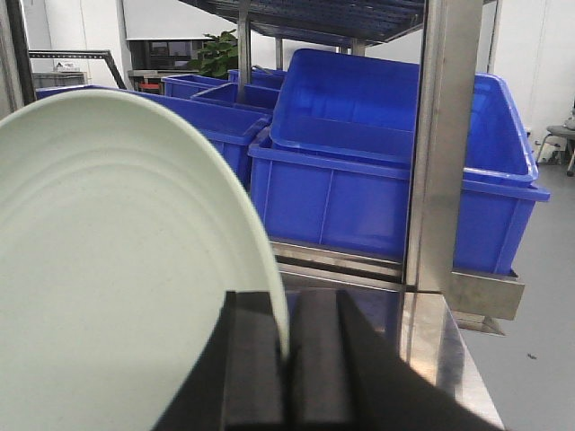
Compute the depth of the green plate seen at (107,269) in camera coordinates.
6.7in.
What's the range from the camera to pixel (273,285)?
4.4in.
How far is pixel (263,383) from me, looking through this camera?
3.1in.
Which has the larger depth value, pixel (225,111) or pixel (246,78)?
Pixel (246,78).
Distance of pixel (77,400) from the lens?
6.3in.
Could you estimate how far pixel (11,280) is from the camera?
7.0in.
